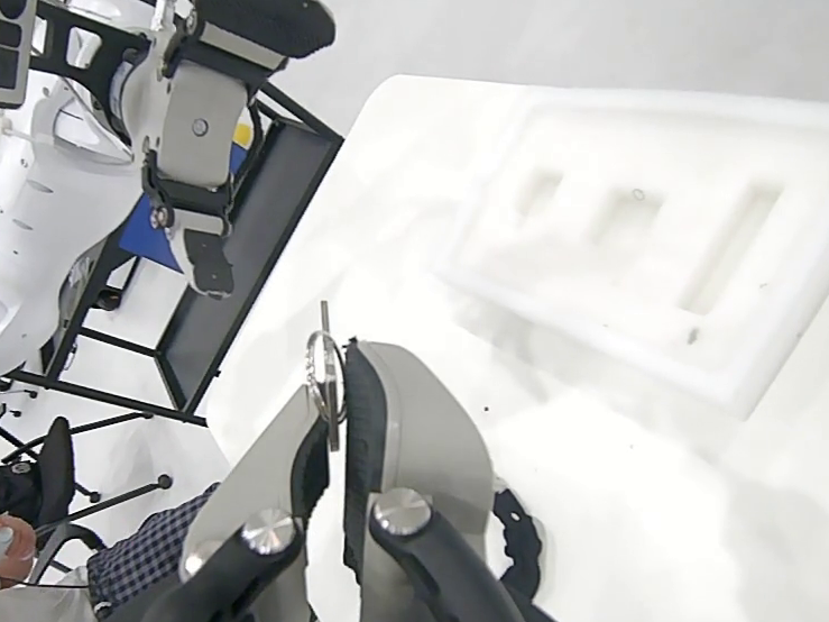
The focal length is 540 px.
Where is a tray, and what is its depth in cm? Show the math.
Pixel: (665, 147)
Endpoints: (603, 353), (724, 96)
Apparent size = sqrt((724 - 603)^2 + (353 - 96)^2) = 284 px
True size: about 21.2 cm
Depth = focal length * true size / apparent size = 540 * 21.2 / 284 = 40.3 cm
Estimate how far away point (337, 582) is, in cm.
57.6
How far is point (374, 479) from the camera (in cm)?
10.1
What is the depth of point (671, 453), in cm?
37.9
